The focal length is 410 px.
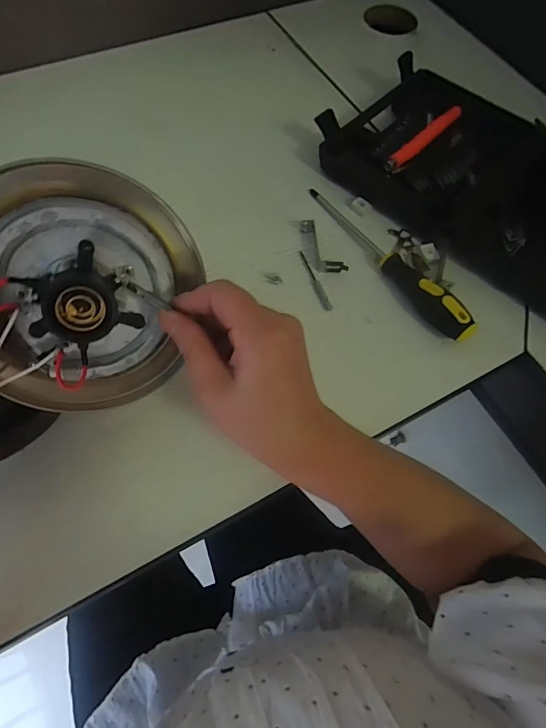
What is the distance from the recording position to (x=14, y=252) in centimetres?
21.8

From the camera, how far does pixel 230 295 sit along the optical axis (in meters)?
0.210

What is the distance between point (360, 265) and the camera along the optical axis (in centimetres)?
40.5

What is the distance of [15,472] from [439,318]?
0.372 meters

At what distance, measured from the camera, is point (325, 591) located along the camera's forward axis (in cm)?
43.1

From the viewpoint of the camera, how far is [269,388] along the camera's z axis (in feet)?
0.675

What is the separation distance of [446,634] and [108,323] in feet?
0.881

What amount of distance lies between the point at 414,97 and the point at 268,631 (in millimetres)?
643

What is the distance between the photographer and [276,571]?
1.587 feet

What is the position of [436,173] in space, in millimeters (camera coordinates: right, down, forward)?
(180, -210, 448)

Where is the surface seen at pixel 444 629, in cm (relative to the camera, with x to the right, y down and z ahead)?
(10.2, 15.7, 24.1)

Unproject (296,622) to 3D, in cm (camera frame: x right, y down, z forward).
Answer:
(2.4, 26.0, 40.9)

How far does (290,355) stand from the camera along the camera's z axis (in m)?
0.204

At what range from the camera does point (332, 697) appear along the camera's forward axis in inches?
8.56

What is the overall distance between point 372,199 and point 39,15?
468mm

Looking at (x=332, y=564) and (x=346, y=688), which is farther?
(x=332, y=564)

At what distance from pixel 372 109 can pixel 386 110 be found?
1.62 inches

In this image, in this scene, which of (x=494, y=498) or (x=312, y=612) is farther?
(x=494, y=498)

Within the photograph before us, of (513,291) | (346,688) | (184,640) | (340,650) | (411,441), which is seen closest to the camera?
(346,688)

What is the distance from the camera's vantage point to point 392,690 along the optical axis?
21.8 centimetres

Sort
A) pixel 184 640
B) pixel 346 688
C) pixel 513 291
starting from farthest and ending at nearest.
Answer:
1. pixel 184 640
2. pixel 513 291
3. pixel 346 688

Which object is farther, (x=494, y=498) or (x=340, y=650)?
(x=494, y=498)

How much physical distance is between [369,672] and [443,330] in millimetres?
264
